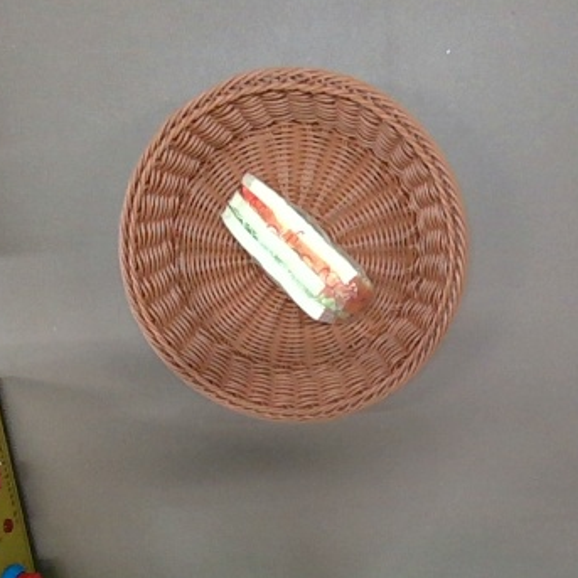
(1) 0.5 m wide hole, the round reddish-brown wicker basket at 192,277 pass or not
Return a boolean.
Solution: true
(2) Find the true width of the sandwich at 297,251. [metres] Number only.
Solution: 0.053
(3) what's the real distance the round reddish-brown wicker basket at 192,277 to the sandwich at 297,251
[metres] Number only.
Solution: 0.137
(4) distance from camera to the sandwich at 297,251? [metres] Number only.
Solution: 0.507
